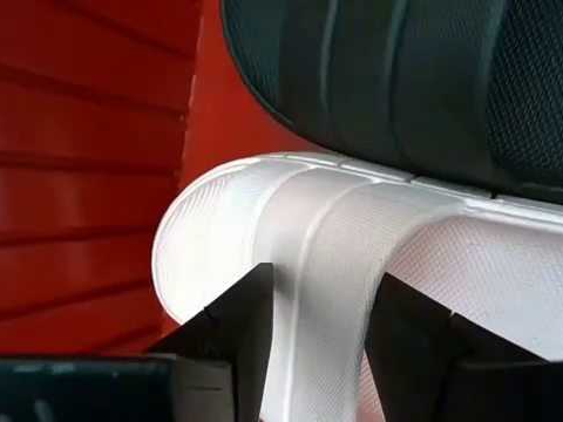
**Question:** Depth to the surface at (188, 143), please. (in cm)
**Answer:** 22.0 centimetres.

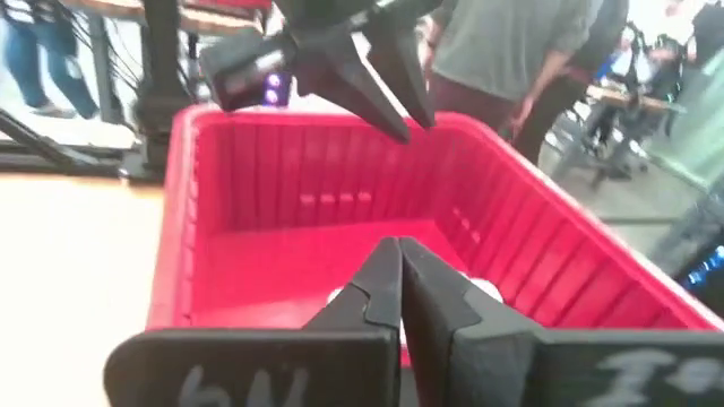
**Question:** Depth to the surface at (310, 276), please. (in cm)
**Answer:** 54.2 centimetres.

